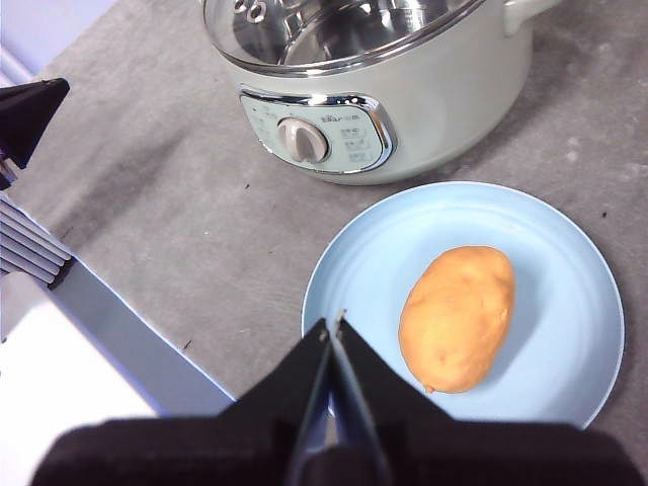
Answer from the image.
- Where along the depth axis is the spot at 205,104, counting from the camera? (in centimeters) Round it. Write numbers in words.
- Fifty-three centimetres.
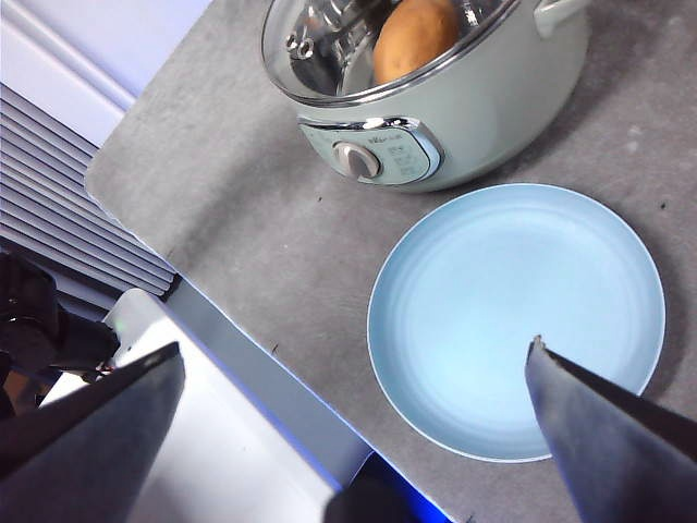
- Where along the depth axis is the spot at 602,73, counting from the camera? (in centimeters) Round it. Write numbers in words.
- Forty-one centimetres.
